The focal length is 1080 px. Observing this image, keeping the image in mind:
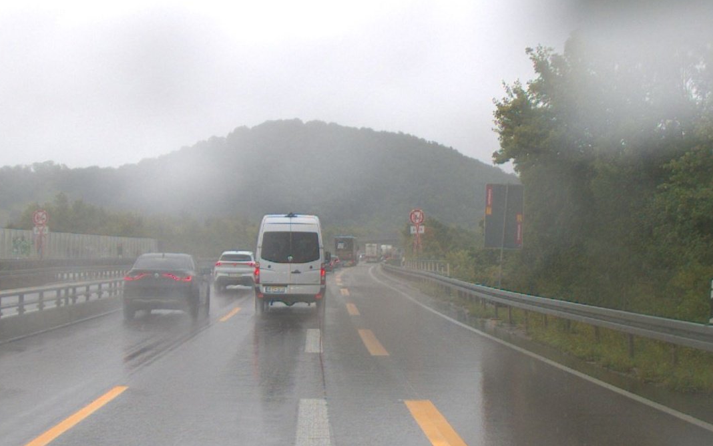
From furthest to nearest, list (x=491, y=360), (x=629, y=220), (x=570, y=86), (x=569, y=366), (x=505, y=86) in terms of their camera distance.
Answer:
(x=491, y=360), (x=505, y=86), (x=570, y=86), (x=629, y=220), (x=569, y=366)

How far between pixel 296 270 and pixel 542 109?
420 inches

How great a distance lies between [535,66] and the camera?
3508cm

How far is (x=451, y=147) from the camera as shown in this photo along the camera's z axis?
54.0 meters

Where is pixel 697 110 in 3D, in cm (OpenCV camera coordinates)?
(939, -295, 3004)

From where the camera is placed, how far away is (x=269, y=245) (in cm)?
2881

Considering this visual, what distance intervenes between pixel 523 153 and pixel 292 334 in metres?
10.5

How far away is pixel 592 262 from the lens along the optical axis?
32.6 m

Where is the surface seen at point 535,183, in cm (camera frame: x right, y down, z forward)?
(645, -136, 3924)

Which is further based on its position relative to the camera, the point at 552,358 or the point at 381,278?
the point at 381,278

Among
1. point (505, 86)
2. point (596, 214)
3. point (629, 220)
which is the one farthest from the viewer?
point (505, 86)

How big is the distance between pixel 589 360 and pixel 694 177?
9450 mm

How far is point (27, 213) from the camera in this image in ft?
170

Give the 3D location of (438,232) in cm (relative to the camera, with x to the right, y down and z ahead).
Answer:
(410, 47, 5409)

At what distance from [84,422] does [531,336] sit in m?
13.5

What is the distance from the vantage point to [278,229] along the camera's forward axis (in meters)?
28.9

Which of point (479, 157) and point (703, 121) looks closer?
point (703, 121)

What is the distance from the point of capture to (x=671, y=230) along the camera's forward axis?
1014 inches

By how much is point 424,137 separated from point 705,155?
26.3m

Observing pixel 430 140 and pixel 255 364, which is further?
pixel 430 140

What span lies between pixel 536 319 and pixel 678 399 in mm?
10077

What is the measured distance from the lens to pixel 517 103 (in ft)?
113

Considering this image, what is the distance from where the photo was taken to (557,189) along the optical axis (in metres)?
36.5
